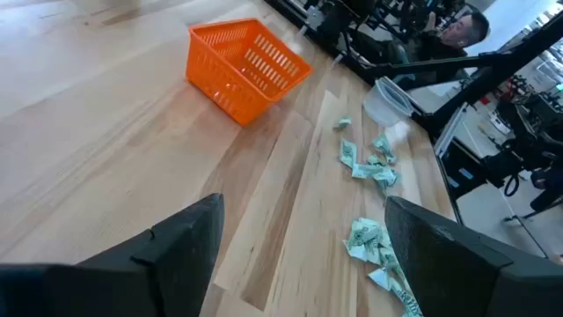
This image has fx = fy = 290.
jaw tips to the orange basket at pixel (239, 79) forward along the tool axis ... 201 millimeters
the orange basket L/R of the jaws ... Left
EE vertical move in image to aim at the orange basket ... Up
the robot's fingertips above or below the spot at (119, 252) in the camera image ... Above
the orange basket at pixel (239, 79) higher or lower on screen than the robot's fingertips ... Higher
